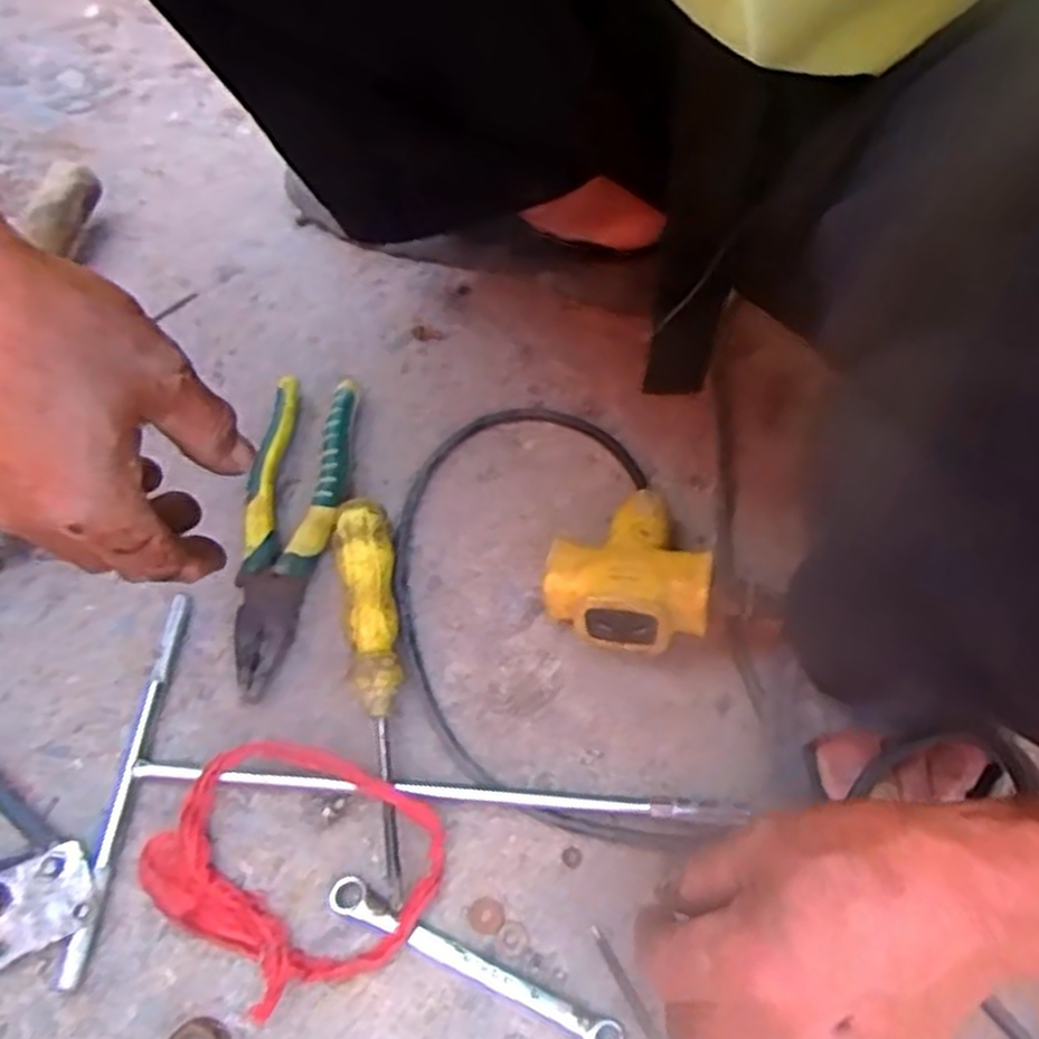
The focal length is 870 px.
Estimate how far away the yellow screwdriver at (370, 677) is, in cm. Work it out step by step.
Edge pixels: (365, 499), (394, 901)
True span parallel to the image plane ≈ 19.8 cm
Span in the image = √((394 - 365)² + (901 - 499)²) = 403 px
Depth = focal length · true span / span in the image = 870 · 19.8 / 403 = 42.7 cm
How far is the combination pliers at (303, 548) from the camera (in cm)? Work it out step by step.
Edge pixels: (358, 387), (239, 686)
True span parallel to the image plane ≈ 17.4 cm
Span in the image = √((358 - 239)² + (686 - 387)²) = 322 px
Depth = focal length · true span / span in the image = 870 · 17.4 / 322 = 47.0 cm
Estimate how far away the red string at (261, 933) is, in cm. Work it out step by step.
Edge pixels: (206, 939), (390, 785)
True span parallel to the image plane ≈ 10.7 cm
Span in the image = √((390 - 206)² + (939 - 785)²) = 240 px
Depth = focal length · true span / span in the image = 870 · 10.7 / 240 = 38.8 cm
